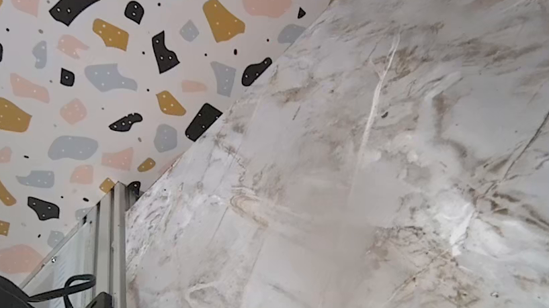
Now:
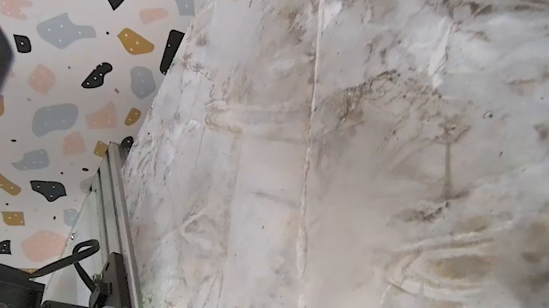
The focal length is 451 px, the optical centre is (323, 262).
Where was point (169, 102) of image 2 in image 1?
[193, 169]
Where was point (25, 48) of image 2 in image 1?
[67, 82]
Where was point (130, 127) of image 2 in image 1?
[141, 173]
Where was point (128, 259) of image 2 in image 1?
[117, 302]
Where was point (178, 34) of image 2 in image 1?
[213, 110]
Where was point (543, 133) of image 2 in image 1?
out of view
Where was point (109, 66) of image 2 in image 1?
[140, 117]
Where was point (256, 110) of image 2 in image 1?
[285, 211]
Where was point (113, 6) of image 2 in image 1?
[161, 70]
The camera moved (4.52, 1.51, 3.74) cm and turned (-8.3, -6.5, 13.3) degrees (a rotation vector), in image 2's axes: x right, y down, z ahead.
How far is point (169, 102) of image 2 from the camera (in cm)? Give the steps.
In image 1: (193, 169)
Lens distortion: small, but non-square pixels can throw off triangulation
Estimated depth ≈ 48.2 cm
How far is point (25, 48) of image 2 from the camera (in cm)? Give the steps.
In image 1: (67, 82)
Lens distortion: small, but non-square pixels can throw off triangulation
Estimated depth ≈ 52.7 cm
